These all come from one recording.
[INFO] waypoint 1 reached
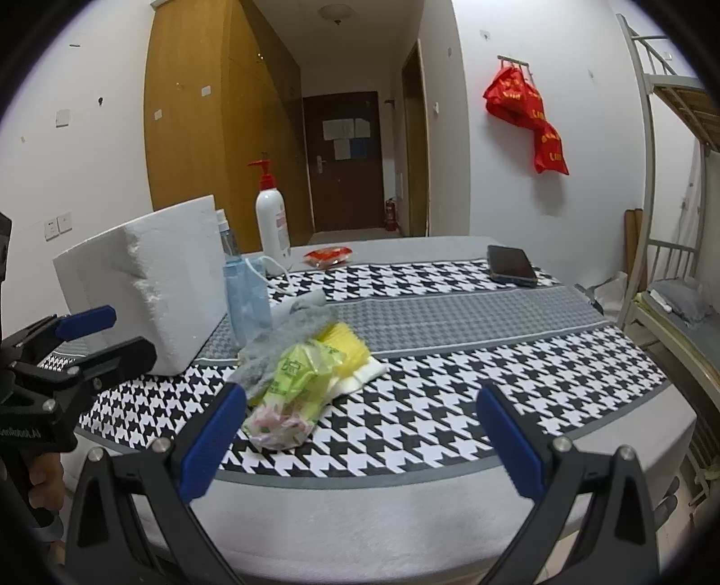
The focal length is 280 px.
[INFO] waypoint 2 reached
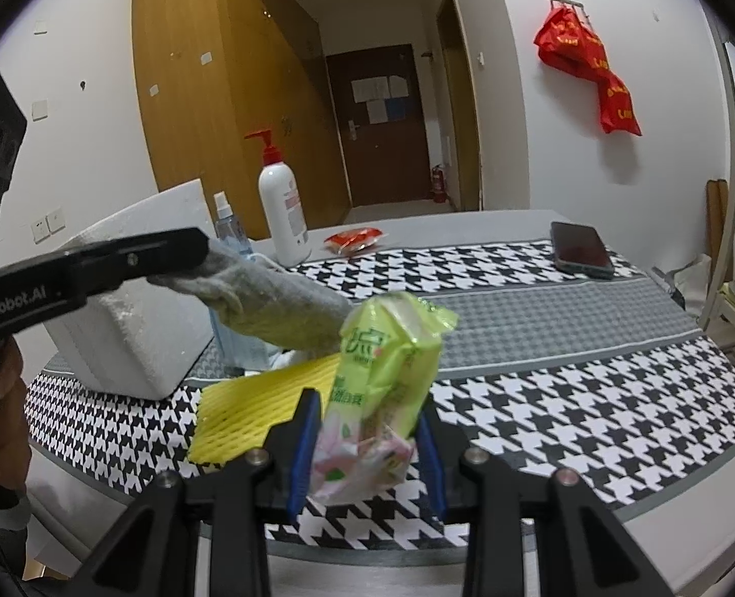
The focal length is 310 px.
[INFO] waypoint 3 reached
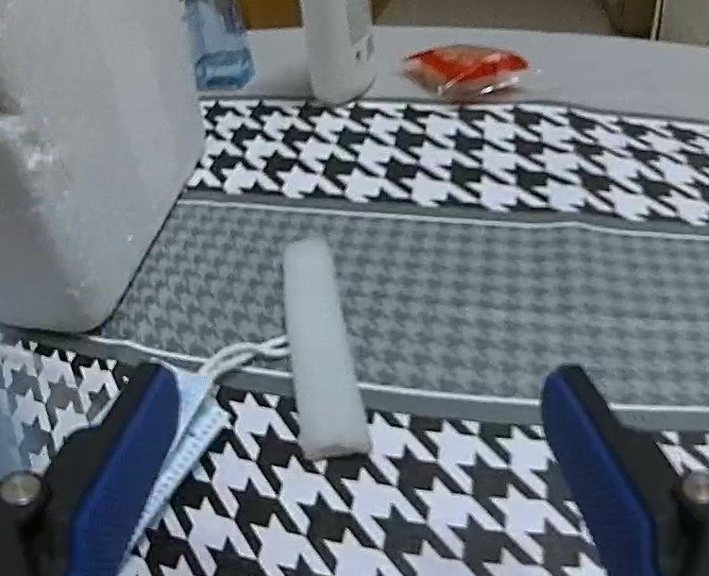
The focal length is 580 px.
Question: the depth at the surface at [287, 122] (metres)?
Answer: approx. 0.375 m

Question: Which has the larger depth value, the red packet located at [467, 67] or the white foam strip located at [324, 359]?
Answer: the red packet

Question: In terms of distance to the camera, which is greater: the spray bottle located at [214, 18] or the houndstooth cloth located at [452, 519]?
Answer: the spray bottle

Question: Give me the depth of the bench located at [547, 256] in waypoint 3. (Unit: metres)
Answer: approx. 0.255 m

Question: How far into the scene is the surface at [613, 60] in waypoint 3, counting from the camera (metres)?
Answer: approx. 0.412 m

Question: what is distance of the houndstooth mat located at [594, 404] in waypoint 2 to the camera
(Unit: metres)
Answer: approx. 0.158 m

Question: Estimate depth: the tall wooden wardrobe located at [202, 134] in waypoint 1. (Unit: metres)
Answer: approx. 1.123 m

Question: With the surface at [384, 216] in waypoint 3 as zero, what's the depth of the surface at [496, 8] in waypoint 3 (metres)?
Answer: approx. 2.482 m

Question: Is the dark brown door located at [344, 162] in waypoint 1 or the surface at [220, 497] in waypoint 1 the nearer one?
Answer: the surface at [220, 497] in waypoint 1

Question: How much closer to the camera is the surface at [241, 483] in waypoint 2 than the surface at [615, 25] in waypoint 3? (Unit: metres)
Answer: 2.414 m

